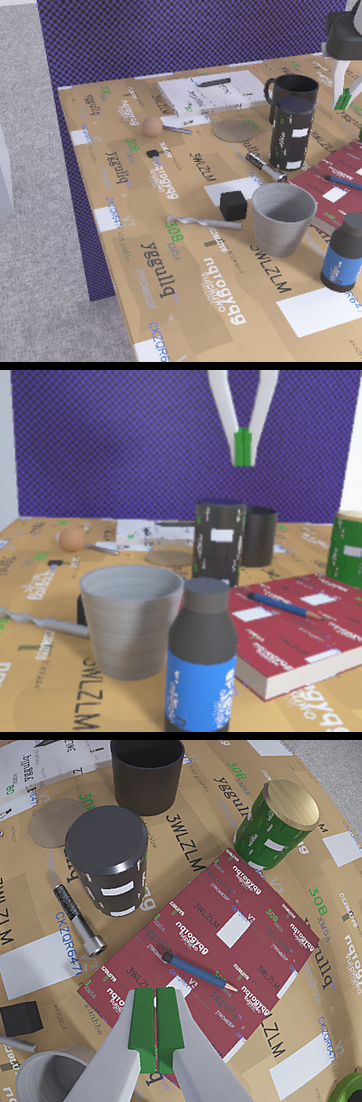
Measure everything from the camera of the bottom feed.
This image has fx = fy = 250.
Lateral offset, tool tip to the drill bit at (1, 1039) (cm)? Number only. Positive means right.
-18.2

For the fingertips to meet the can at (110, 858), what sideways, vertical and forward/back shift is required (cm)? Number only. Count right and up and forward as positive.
(-3.1, +5.7, +9.3)

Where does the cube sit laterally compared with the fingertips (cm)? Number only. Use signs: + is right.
-14.1

